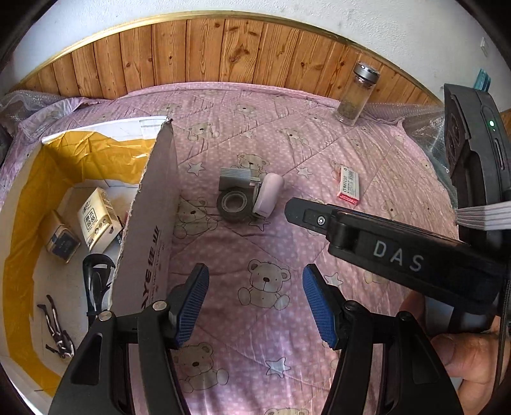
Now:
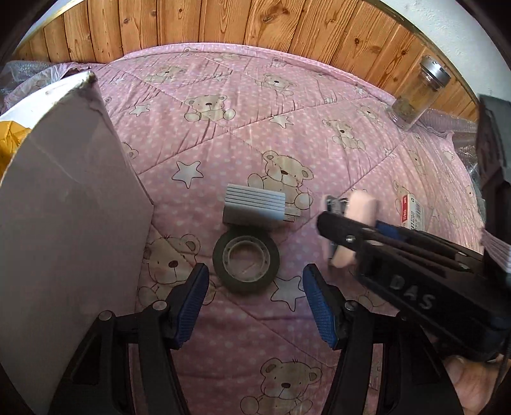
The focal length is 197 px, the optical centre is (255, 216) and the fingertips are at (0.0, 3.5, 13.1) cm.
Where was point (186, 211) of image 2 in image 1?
[198, 187]
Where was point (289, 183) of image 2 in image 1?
[254, 168]
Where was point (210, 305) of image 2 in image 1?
[215, 229]
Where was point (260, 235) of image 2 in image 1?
[242, 190]
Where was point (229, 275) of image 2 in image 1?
[225, 211]
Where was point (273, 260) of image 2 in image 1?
[247, 201]
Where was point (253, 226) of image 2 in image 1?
[237, 187]
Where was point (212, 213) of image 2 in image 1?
[212, 186]
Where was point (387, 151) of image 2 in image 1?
[327, 142]
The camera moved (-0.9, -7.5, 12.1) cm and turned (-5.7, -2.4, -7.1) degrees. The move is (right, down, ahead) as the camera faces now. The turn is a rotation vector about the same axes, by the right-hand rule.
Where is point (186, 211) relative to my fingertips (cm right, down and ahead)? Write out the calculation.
Match in image 1: (198, 187)
Lens distortion: too large to triangulate
Depth ≈ 15.0 cm
Right of the camera ≈ -5.5 cm
Down from the camera ≈ -0.4 cm
From the fingertips = (right, down, depth) − fingertips = (-5.5, -0.4, 15.0) − (0.0, 3.5, 13.1) = (-5.5, -3.9, 1.9) cm
Between the fingers? no
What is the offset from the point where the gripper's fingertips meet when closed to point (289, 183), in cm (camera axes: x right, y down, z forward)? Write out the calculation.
Match in image 1: (254, 168)
Lens distortion: small
With the camera's turn undone = (254, 168) rotated by (5.7, 2.4, 7.1) degrees = (270, 147)
Shift in y = 147 − 183 = -36 px
Pixels from centre = 147 − 216 = -69 px
Depth = (focal length × move down − pixels from centre × move ahead) ÷ shift = (197 × (-7.5) − (-69) × 12.1) ÷ (-36) = (-1477.5 − (-834.9)) ÷ (-36) = -642.6 ÷ (-36) = 17.9 cm
Right of the camera = (x − centre x) × depth ÷ focal length = (289 − 255) × 17.9 ÷ 197 = 3.1 cm
Down from the camera = (y − centre y) × depth ÷ focal length = (183 − 216) × 17.9 ÷ 197 = -3.0 cm
From the fingertips = (right, down, depth) − fingertips = (3.1, -3.0, 17.9) − (0.0, 3.5, 13.1) = (3.1, -6.5, 4.8) cm
Between the fingers? no
